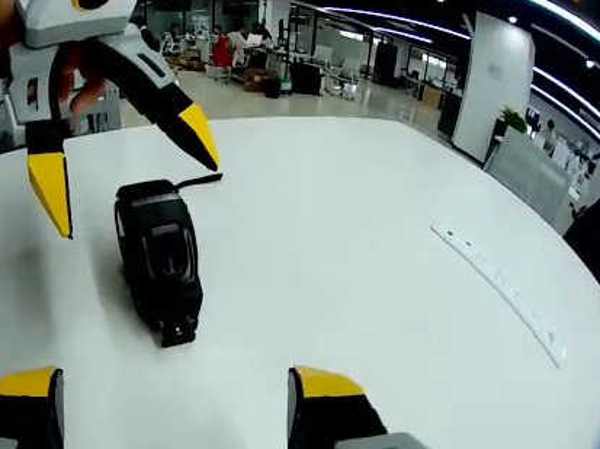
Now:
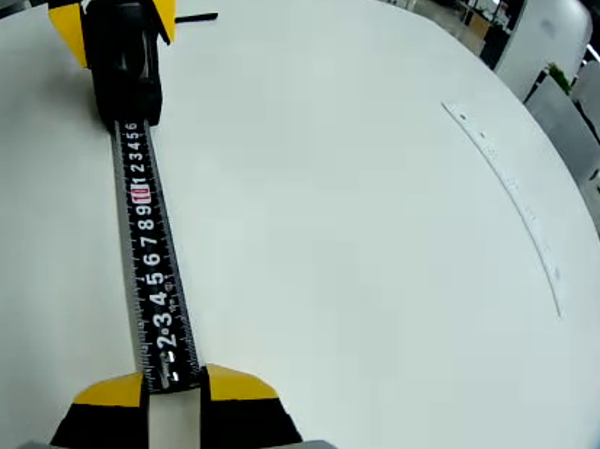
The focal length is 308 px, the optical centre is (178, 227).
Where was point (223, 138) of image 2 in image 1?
[258, 327]
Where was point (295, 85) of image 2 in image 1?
[307, 250]
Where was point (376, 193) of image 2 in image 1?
[393, 346]
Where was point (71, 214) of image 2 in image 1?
[130, 420]
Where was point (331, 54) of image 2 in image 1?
[329, 201]
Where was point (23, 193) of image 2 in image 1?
[70, 395]
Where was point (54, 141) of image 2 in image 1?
[90, 336]
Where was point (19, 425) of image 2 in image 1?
out of view
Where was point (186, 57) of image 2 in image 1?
[202, 230]
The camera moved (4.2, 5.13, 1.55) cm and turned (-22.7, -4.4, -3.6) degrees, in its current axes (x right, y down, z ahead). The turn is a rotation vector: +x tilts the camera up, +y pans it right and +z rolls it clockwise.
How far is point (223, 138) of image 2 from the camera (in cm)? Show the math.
Same point in image 1: (258, 327)
Lens distortion: too large to triangulate
Estimated depth ~ 20.2 cm
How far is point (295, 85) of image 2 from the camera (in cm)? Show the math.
Same point in image 1: (307, 250)
Lens distortion: too large to triangulate
Estimated depth ~ 24.1 cm
